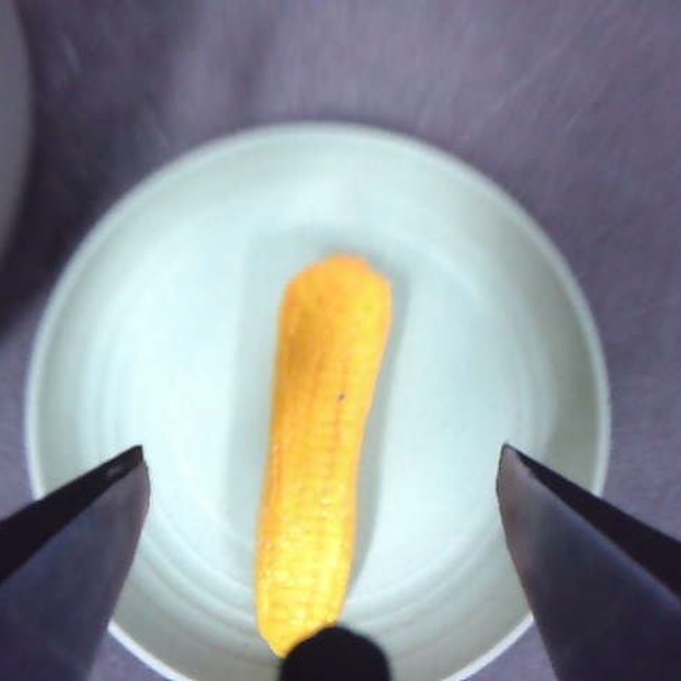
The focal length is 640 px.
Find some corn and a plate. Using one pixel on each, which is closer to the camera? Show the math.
Corn: pixel (336, 304), depth ≈ 21.1 cm
Plate: pixel (158, 336), depth ≈ 24.2 cm
Compare the depths: 21.1 < 24.2
Closer to the camera: corn
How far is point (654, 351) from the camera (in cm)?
25.7
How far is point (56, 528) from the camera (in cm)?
9.3
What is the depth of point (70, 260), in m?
0.250
